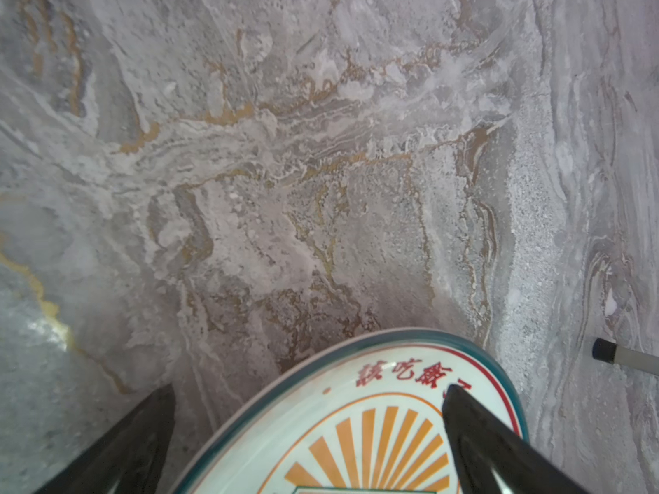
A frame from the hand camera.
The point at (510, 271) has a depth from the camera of 17.9 centimetres.
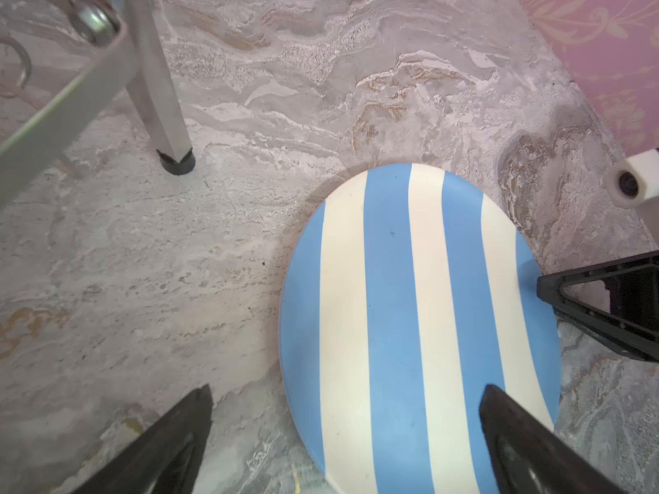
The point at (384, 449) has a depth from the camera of 14.0 centimetres.
